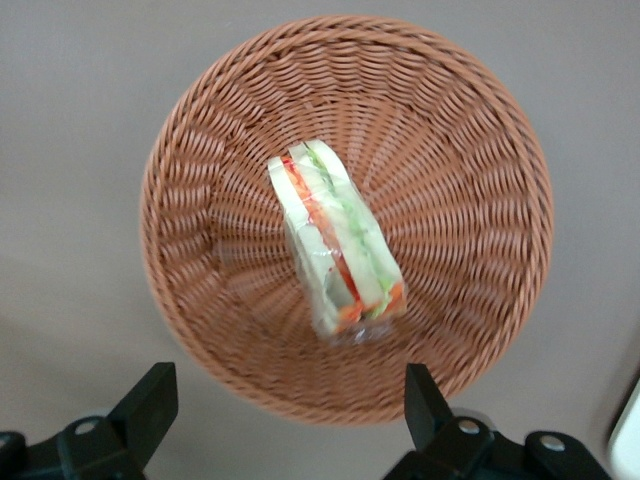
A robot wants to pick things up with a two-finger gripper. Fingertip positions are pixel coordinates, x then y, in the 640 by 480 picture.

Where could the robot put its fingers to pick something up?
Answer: [[284, 286], [407, 226]]

